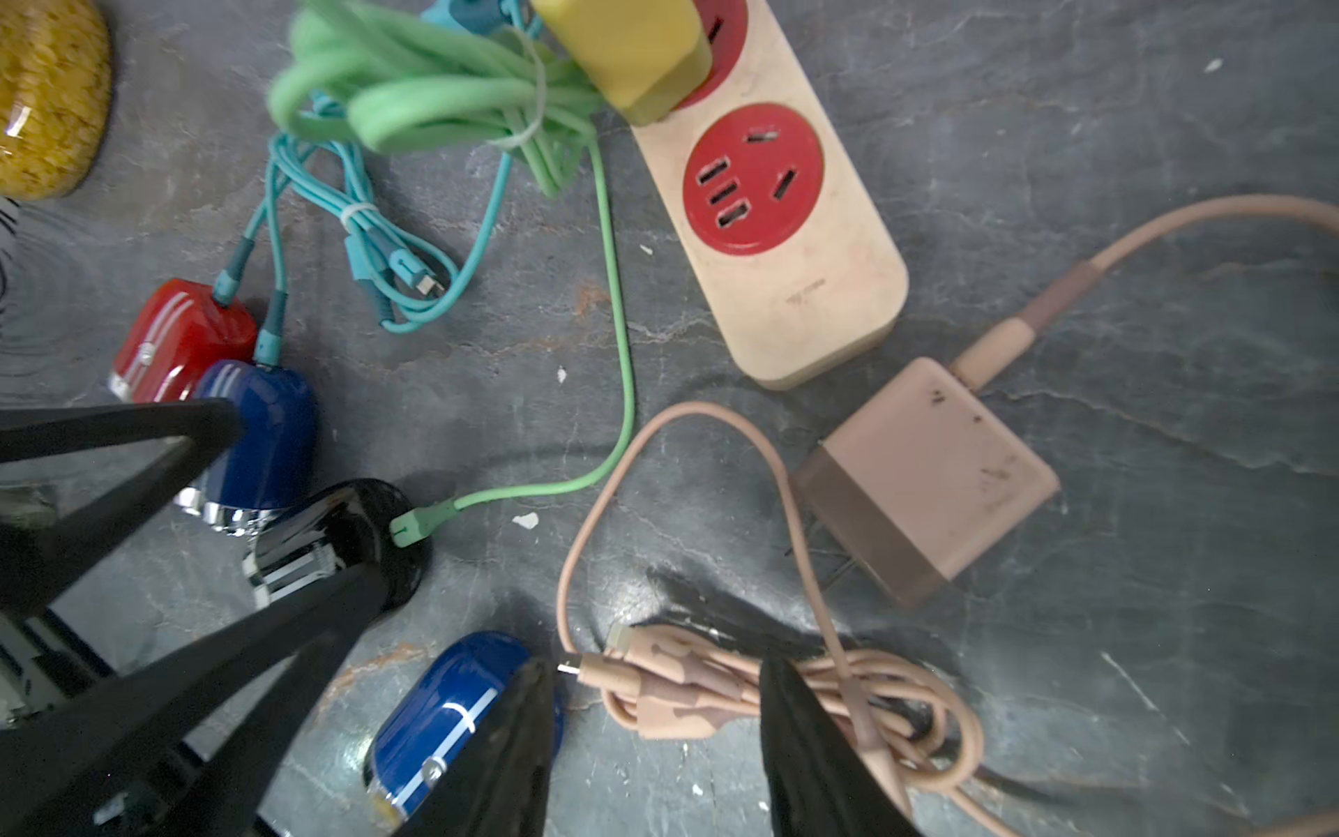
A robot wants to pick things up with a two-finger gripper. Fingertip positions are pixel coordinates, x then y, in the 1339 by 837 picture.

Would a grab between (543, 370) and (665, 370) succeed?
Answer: No

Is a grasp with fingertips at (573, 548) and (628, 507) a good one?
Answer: No

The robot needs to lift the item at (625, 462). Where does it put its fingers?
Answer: [[570, 510], [632, 547]]

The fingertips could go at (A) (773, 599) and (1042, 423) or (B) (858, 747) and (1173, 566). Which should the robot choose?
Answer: A

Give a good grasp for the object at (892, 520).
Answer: [[771, 564], [1066, 368]]

